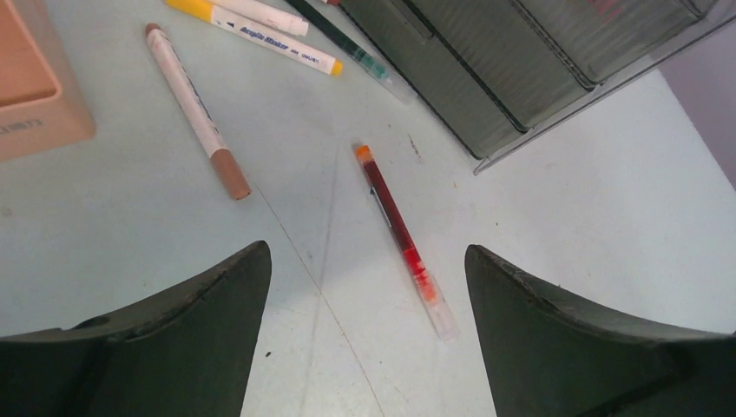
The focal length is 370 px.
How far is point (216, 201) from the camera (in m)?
0.22
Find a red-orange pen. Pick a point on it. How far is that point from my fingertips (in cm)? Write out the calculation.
Where the fingertips would meet: pixel (365, 254), depth ≈ 14.9 cm
Red-orange pen: pixel (437, 310), depth ≈ 24.4 cm
Ahead = object depth − fingertip depth = 24.4 − 14.9 = 9.5 cm
Right of the fingertips ≈ 4.6 cm
Down from the fingertips ≈ 4.8 cm
Distance = √(ahead² + right² + down²) = √(9.5² + 4.6² + 4.8²) = 11.6 cm
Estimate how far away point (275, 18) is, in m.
0.26
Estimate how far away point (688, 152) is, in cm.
37.3
